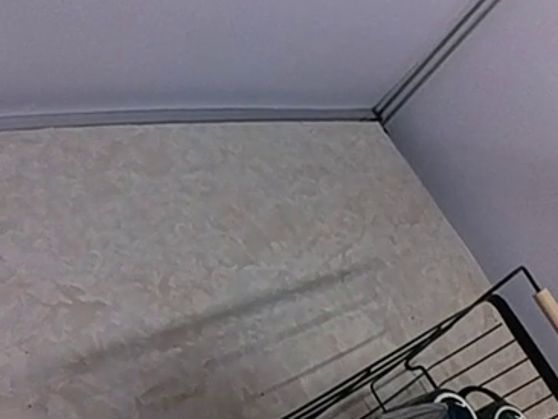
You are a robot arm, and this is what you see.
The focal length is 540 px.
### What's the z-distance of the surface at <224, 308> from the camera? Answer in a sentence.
The camera is 55.1 cm from the surface at <224, 308>.

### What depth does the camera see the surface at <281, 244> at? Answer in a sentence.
I'd say 65.5 cm.

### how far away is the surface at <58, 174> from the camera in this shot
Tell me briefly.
Close to 53.8 cm.

